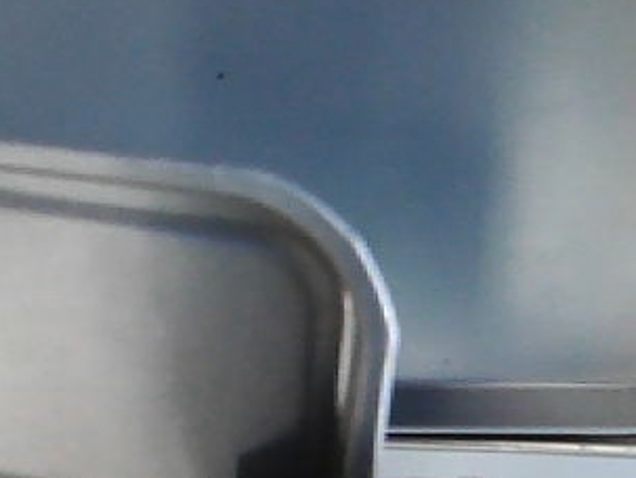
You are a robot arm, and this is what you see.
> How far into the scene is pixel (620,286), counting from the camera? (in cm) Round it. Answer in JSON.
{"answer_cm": 26}
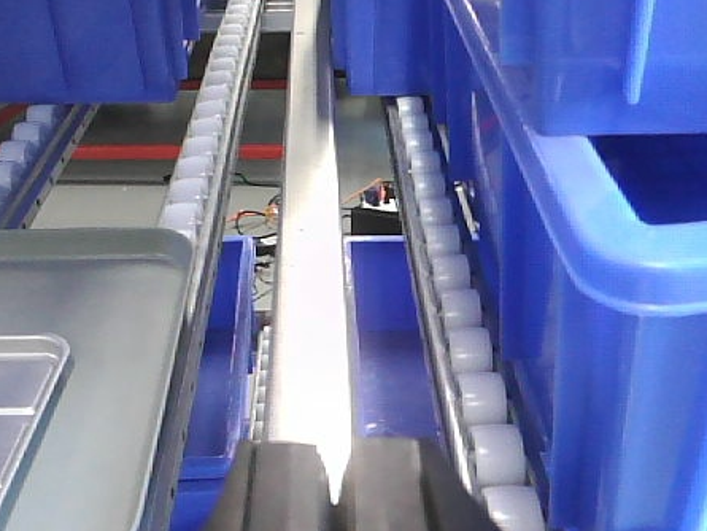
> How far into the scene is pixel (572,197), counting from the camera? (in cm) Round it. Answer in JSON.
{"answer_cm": 22}
